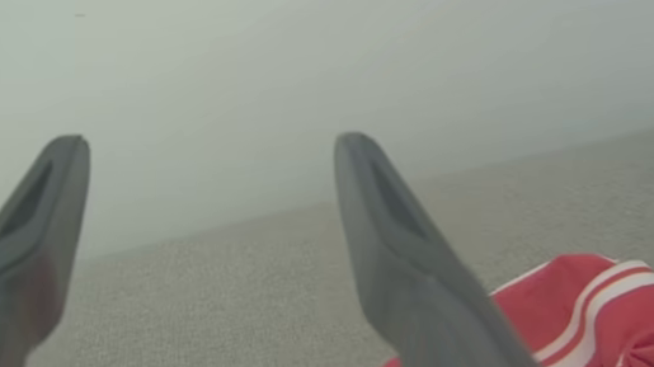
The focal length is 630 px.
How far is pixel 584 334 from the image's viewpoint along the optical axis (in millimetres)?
301

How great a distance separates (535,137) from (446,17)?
0.181 meters

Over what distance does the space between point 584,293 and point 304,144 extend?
402 mm

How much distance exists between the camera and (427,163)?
713 millimetres

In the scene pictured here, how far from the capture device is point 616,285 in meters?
0.298

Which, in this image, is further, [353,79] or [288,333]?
[353,79]

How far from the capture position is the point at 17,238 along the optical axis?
79mm

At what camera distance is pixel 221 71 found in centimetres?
61.8

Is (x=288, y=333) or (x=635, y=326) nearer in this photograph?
(x=635, y=326)

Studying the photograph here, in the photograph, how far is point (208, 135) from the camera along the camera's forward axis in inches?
25.32

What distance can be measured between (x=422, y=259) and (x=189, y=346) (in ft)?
1.027

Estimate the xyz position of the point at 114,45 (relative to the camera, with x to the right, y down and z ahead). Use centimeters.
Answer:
(-20.9, -13.6, 58.2)

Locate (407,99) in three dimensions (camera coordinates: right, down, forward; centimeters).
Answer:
(8.4, -9.1, 67.9)

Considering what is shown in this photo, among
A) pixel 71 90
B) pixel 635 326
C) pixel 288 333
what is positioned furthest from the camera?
pixel 71 90

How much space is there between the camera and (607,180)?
0.478m

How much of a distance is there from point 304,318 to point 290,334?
1.6 centimetres

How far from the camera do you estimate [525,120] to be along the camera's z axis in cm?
72.3

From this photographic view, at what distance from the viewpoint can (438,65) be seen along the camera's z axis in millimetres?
672

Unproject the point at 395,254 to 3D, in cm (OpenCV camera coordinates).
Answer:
(0.8, 0.9, 8.1)

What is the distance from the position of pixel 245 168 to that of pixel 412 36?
0.224 m

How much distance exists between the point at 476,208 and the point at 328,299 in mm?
141

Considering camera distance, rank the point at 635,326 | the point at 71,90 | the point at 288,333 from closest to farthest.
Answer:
the point at 635,326
the point at 288,333
the point at 71,90
